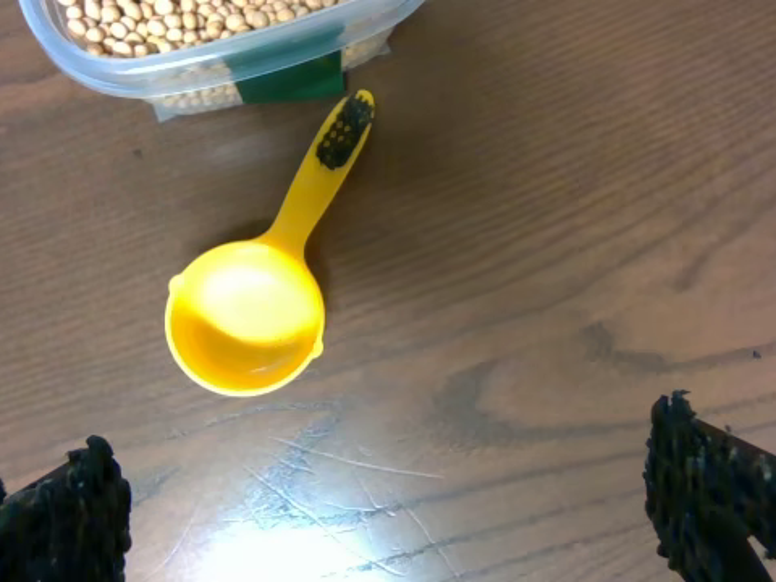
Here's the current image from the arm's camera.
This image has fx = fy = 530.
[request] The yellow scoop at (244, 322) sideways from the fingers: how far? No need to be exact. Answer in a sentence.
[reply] For the fingers to line up with the yellow scoop at (244, 322), the hand should shift 0.05 meters to the left.
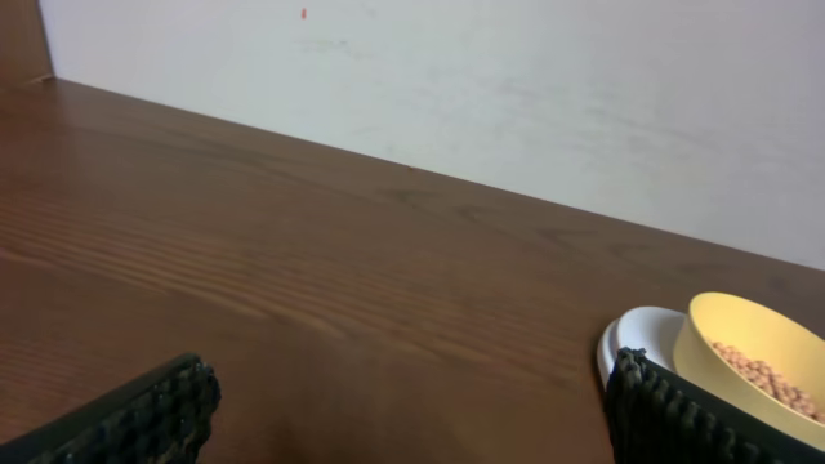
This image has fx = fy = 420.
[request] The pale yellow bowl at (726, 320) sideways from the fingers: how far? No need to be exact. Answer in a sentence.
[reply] For the fingers to line up with the pale yellow bowl at (726, 320), the hand should shift 0.25 meters to the right.
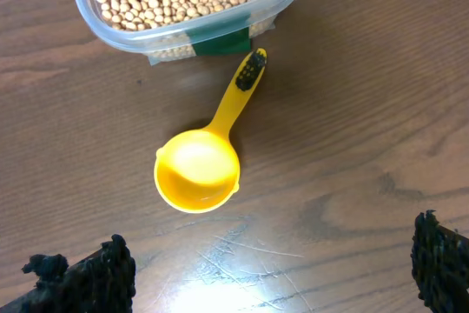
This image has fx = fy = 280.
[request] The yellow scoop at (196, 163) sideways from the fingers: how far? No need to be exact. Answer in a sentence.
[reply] For the fingers to line up with the yellow scoop at (196, 163), the hand should shift 0.05 meters to the left.
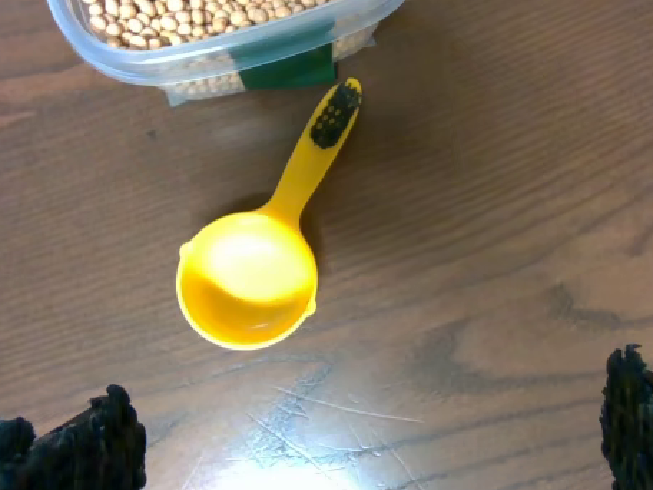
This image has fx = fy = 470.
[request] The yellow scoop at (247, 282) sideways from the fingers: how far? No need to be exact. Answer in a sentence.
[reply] For the fingers to line up with the yellow scoop at (247, 282), the hand should shift 0.05 meters to the left.
